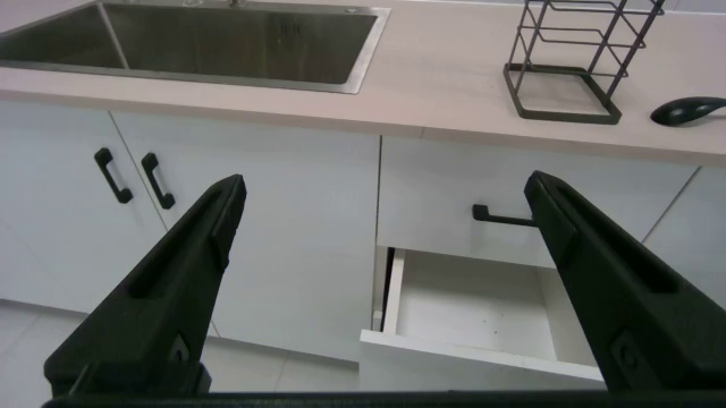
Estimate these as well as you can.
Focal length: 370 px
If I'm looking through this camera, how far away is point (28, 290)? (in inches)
35.9 in.
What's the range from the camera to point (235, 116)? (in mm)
455 mm.
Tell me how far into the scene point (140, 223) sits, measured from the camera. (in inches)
25.8 in.
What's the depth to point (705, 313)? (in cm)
7.3 cm.
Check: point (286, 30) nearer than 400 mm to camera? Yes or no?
No.
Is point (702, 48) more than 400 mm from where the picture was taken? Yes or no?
Yes.
